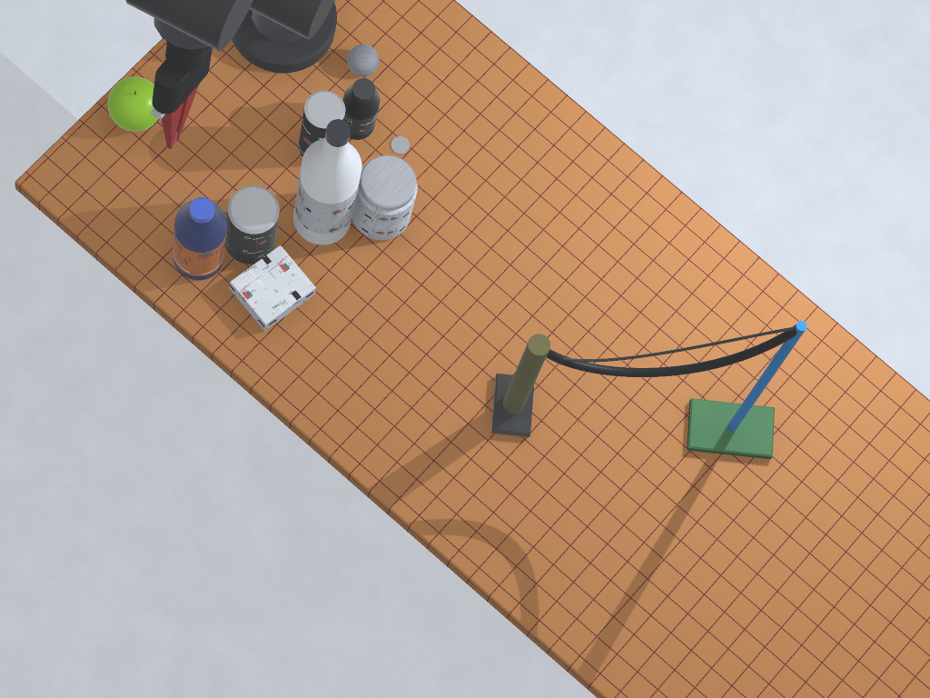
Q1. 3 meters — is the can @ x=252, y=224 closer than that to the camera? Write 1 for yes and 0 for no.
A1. 0

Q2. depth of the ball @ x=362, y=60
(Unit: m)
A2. Approx. 3.90 meters

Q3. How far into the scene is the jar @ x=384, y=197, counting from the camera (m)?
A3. Approx. 3.76 meters

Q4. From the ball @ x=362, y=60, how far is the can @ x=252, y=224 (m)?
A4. Approx. 0.32 meters

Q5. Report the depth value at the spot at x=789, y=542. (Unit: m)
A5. Approx. 3.80 meters

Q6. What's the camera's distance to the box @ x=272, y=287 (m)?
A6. Approx. 3.80 meters

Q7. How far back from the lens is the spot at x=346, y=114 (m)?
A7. Approx. 3.85 meters

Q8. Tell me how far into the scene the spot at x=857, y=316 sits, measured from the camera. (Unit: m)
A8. Approx. 4.70 meters

